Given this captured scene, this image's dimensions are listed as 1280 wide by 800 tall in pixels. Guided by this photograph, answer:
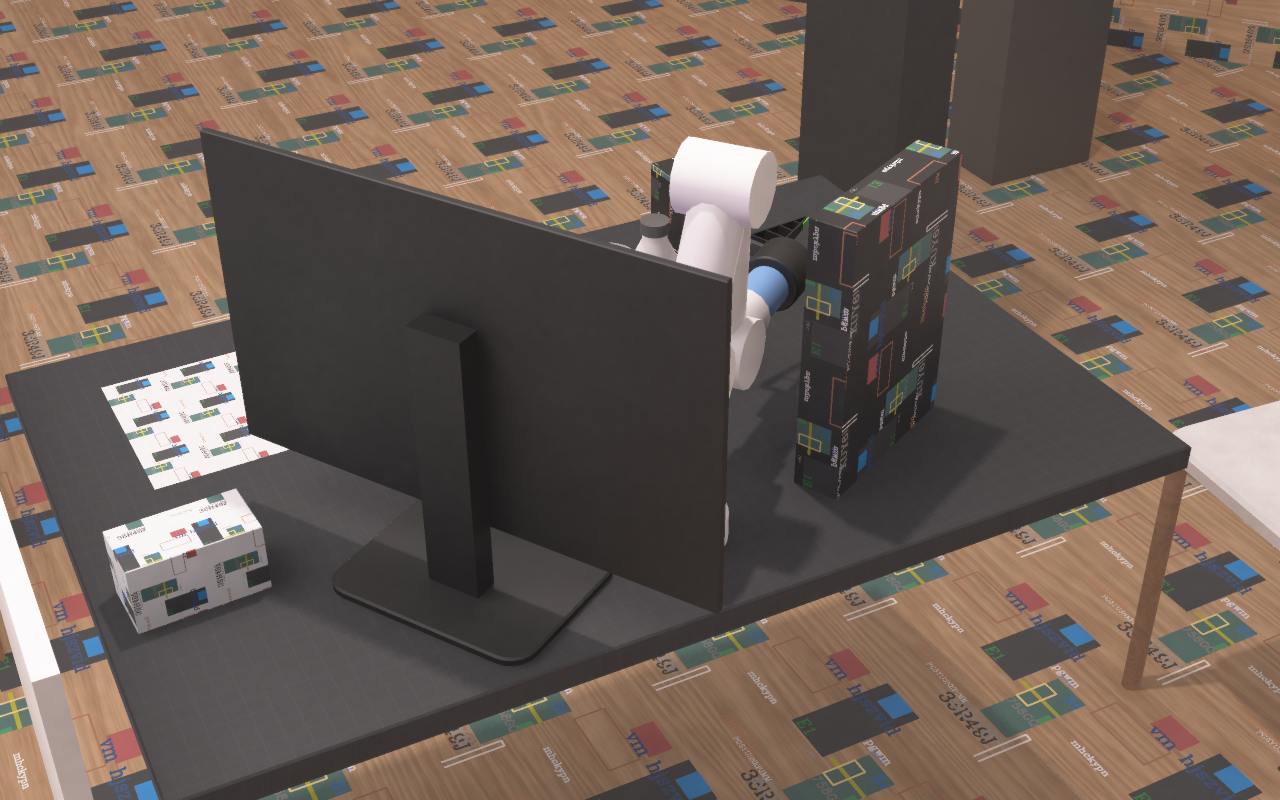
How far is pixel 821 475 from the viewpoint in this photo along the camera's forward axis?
5.395 feet

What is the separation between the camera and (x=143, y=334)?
343.5 cm

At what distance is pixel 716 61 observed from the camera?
15.129ft

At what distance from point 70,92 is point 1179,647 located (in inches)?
126.26

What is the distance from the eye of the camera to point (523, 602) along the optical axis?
1.51 metres

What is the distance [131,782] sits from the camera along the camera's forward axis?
2415mm

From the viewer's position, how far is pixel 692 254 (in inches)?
57.67

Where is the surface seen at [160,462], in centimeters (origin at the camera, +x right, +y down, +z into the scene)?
(-48.6, 6.3, 170.4)

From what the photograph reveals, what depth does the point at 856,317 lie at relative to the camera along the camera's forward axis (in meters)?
1.54

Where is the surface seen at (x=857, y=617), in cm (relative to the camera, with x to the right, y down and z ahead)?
(35.0, 35.0, 270.5)

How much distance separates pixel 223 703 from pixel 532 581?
0.29m

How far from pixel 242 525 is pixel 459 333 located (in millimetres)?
296

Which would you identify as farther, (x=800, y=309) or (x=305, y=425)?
(x=800, y=309)

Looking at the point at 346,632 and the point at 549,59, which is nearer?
the point at 346,632

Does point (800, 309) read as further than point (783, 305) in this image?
Yes

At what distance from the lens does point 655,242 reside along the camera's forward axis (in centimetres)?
170.6

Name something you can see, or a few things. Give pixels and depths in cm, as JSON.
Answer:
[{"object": "monitor", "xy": [480, 393], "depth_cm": 141.3}]

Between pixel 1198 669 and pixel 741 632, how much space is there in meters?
0.71
